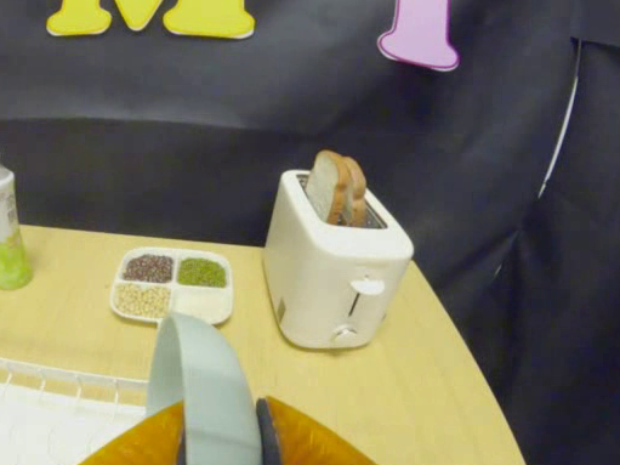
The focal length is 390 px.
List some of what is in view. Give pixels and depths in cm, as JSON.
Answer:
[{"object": "wooden table", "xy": [415, 397], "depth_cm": 43.1}, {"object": "pale grey-green plate", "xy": [205, 434], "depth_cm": 10.1}]

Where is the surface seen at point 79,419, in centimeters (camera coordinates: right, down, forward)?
(-21.1, 20.6, 28.3)

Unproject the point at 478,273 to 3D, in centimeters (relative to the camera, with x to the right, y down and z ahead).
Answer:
(44.6, 11.5, 94.8)

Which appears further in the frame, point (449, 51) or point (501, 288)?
point (501, 288)

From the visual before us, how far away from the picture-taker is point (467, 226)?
86.7 centimetres

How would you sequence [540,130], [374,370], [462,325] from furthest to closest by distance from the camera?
[462,325], [540,130], [374,370]

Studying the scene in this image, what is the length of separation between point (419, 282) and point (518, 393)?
16.86 inches

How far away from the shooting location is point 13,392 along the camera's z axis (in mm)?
276

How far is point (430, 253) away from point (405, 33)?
54.2 centimetres

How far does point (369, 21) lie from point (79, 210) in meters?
0.659

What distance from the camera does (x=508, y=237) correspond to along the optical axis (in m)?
0.909

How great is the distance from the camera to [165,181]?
0.650 m

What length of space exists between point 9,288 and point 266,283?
391 mm

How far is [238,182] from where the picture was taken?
686mm

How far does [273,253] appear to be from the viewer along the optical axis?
0.560m

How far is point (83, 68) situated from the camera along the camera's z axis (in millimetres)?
506

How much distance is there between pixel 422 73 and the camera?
661 millimetres

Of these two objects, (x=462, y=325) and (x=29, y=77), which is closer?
(x=29, y=77)
